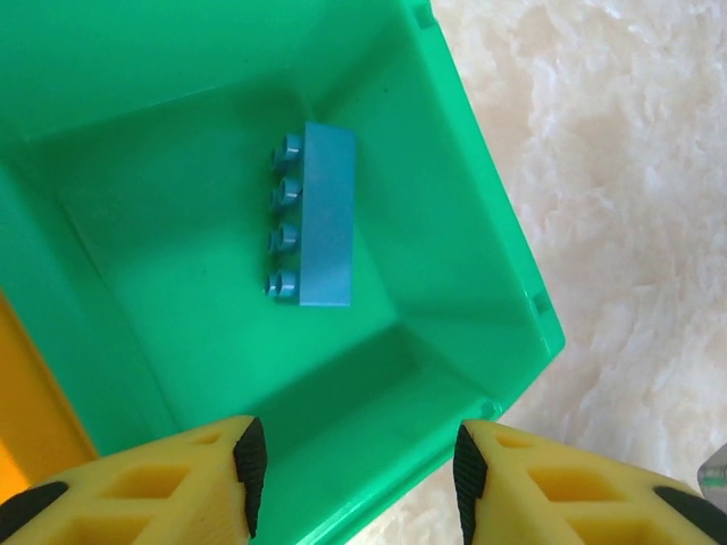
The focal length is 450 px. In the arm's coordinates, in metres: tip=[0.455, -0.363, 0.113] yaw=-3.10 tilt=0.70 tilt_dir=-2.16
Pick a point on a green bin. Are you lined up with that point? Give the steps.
Green bin: at (477, 261)
Spot straight below the gripper: (256, 382)
Offset right in the picture ≈ 0.056 m
Offset up in the picture ≈ 0.044 m
Picture right, in the arm's axes = (cos(yaw), sin(yaw)) = (cos(-3.10), sin(-3.10)) = (-0.999, -0.042)
Picture up, in the arm's axes = (-sin(yaw), cos(yaw)) = (0.042, -0.999)
Move = offset right × picture right + offset up × picture up = 0.056 × (-0.999, -0.042) + 0.044 × (0.042, -0.999) = (-0.054, -0.046) m
New position = tip + move = (0.455, -0.363) + (-0.054, -0.046) = (0.401, -0.409) m
Length of the move = √((-0.054)² + (-0.046)²) = 0.071 m
Lined up (within 0.02 m)? 0.071 ≥ 0.02, so no
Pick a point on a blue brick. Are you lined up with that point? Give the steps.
Blue brick: at (318, 216)
Spot straight below the gripper: (256, 382)
Offset right in the picture ≈ 0.011 m
Offset up in the picture ≈ 0.060 m
Picture right, in the arm's axes = (cos(yaw), sin(yaw)) = (cos(-3.10), sin(-3.10)) = (-0.999, -0.042)
Picture up, in the arm's axes = (-sin(yaw), cos(yaw)) = (0.042, -0.999)
Move = offset right × picture right + offset up × picture up = 0.011 × (-0.999, -0.042) + 0.060 × (0.042, -0.999) = (-0.008, -0.060) m
New position = tip + move = (0.455, -0.363) + (-0.008, -0.060) = (0.447, -0.423) m
Length of the move = √((-0.008)² + (-0.060)²) = 0.061 m
Lined up (within 0.02 m)? 0.061 ≥ 0.02, so no
